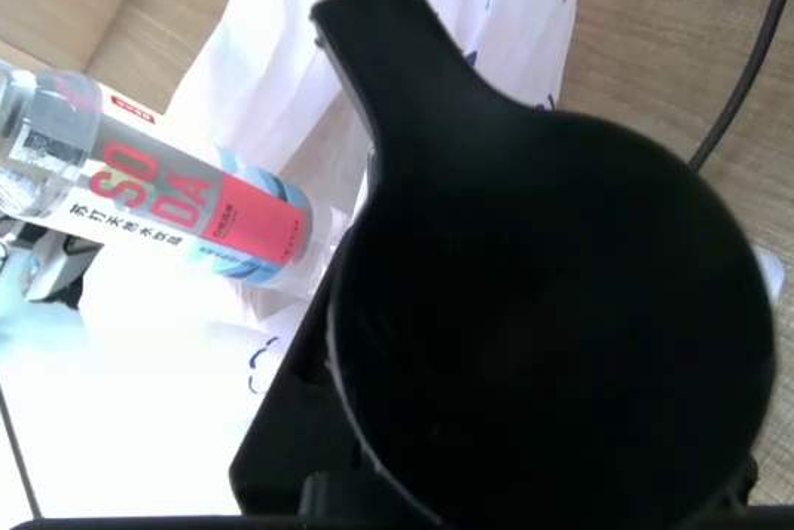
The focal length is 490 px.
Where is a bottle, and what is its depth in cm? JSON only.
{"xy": [75, 157], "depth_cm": 16.4}
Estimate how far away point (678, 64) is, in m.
0.223
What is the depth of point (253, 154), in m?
0.312
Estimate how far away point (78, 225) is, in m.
0.178
